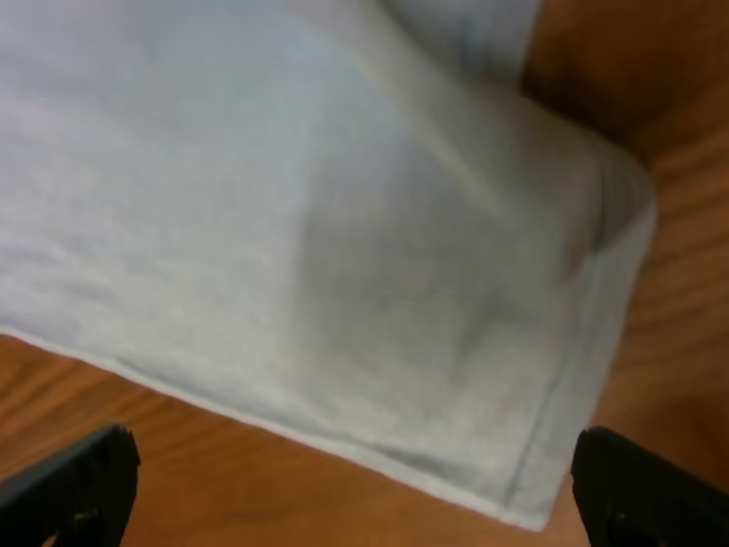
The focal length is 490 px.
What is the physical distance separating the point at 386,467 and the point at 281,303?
81mm

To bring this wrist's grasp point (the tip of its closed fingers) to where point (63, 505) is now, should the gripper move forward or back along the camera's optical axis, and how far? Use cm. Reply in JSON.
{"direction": "back", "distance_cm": 2.4}

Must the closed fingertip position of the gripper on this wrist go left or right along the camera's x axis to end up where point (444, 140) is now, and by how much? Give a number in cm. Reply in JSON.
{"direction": "right", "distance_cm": 2.3}

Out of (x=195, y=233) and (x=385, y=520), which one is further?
(x=385, y=520)

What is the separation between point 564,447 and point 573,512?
1.38 inches

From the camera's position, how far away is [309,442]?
7.84 inches

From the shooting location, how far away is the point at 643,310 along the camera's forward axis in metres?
0.140

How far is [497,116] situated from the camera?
0.406ft

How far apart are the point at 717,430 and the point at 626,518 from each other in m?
0.101

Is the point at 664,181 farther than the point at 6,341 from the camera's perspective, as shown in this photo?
No

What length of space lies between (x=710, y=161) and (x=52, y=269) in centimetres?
21.5

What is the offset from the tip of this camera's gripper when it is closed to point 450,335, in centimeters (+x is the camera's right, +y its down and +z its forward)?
(3.0, -1.5, 6.4)

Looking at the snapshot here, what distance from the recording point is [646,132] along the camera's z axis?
0.118 meters

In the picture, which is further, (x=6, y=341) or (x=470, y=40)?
(x=6, y=341)

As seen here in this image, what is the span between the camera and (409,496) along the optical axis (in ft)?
0.662

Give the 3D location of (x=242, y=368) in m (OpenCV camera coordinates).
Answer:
(-0.047, 0.036, 0.188)

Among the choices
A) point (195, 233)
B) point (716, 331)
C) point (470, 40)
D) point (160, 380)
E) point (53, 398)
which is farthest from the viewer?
point (53, 398)

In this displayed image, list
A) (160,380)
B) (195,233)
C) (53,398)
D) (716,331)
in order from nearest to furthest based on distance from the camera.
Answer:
(716,331), (195,233), (160,380), (53,398)

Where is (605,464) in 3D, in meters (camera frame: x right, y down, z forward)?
(0.041, 0.032, 0.084)

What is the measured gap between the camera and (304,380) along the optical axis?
0.183m

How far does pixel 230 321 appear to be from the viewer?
17.8 centimetres

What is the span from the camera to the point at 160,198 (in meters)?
0.158

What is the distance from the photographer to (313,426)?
0.193m

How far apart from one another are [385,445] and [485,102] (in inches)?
5.12

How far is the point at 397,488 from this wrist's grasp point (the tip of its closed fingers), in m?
0.120

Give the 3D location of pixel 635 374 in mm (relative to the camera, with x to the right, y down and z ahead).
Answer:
(82, 31, 151)

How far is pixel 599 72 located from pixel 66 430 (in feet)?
0.880
